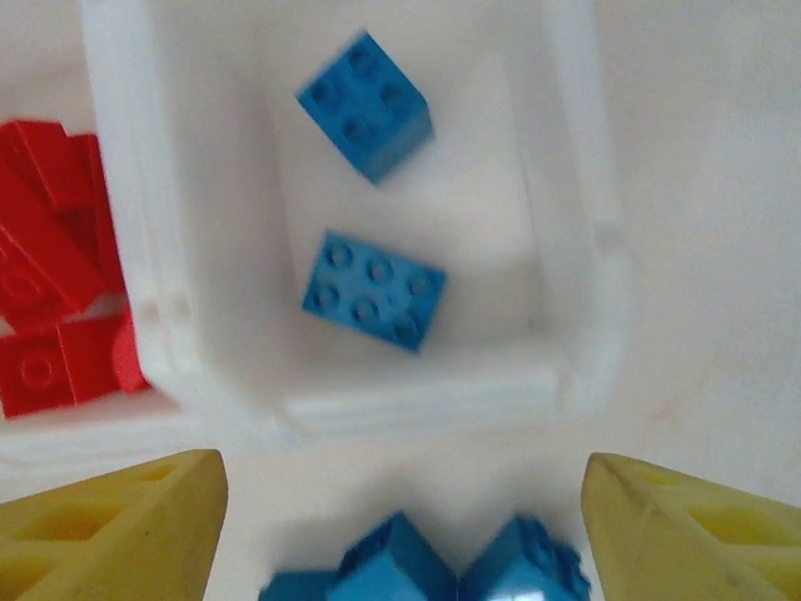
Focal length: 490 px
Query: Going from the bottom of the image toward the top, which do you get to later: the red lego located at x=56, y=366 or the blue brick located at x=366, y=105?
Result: the blue brick
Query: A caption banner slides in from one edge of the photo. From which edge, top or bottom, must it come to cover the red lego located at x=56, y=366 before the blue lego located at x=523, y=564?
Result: top
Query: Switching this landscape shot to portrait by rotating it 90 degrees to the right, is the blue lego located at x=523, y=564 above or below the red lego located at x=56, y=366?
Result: below
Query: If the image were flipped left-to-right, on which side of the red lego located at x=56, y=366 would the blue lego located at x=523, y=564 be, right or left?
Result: left
